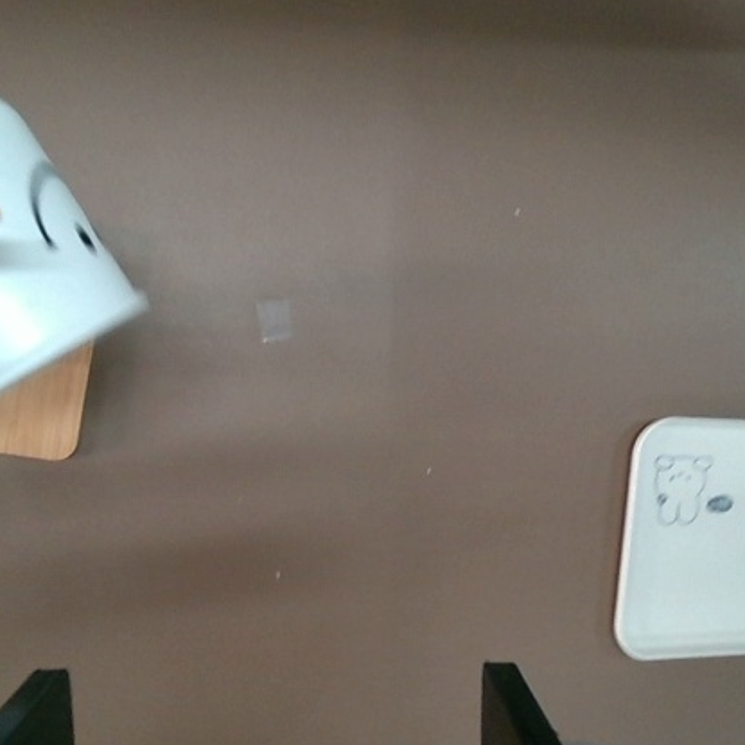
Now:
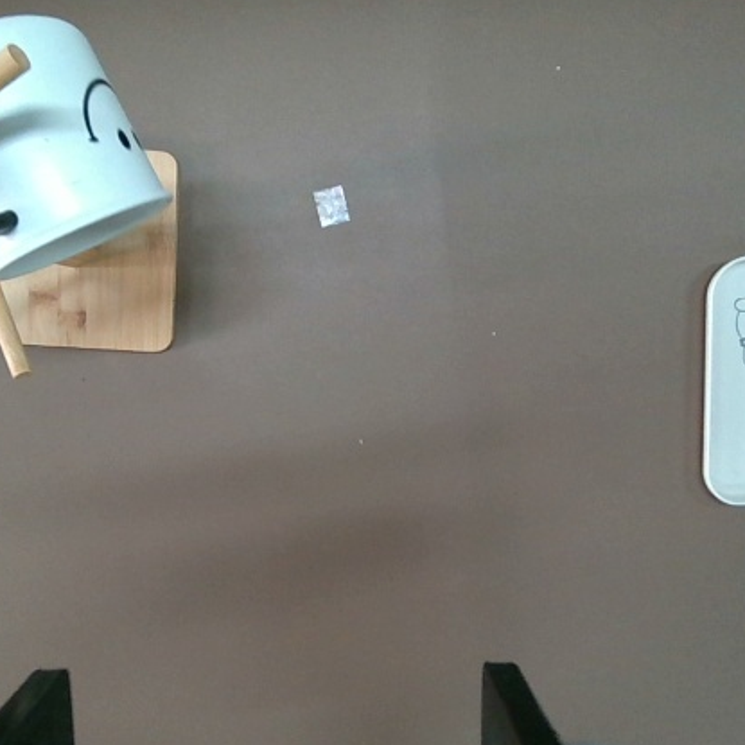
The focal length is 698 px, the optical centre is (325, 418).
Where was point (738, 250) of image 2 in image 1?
[666, 409]
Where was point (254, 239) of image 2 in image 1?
[185, 345]
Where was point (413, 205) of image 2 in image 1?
[361, 329]
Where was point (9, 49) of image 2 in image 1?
out of view
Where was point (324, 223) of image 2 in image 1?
[264, 338]
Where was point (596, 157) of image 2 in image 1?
[544, 304]
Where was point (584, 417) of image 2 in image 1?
[509, 563]
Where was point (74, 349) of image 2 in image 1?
out of view
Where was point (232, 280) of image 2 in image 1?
[155, 388]
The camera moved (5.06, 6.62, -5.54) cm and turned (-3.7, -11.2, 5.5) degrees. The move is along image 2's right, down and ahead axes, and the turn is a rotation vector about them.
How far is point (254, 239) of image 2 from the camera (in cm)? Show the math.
In image 1: (185, 345)
Lens distortion: small
With the camera's turn undone = (185, 345) rotated by (3.7, 11.2, -5.5) degrees = (314, 308)
Shift in y = 308 - 239 = 69 px
Pixels from centre = 308 - 418 = -110 px
Depth = (focal length * move down - pixels from centre * move ahead) / shift = (698 * 6.62 - (-110) * (-5.54)) / 69 = (4620.76 - 609.4) / 69 = 4011.36 / 69 = 58.1 cm
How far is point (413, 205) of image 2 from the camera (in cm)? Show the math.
In image 1: (361, 329)
Lens distortion: small
With the camera's turn undone = (361, 329) rotated by (3.7, 11.2, -5.5) degrees = (491, 270)
Shift in x = 491 - 413 = 78 px
Pixels from centre = 491 - 325 = 166 px
Depth = (focal length * move right - pixels from centre * move ahead) / shift = (698 * 5.06 - 166 * (-5.54)) / 78 = (3531.88 - (-919.64)) / 78 = 4451.52 / 78 = 57.1 cm
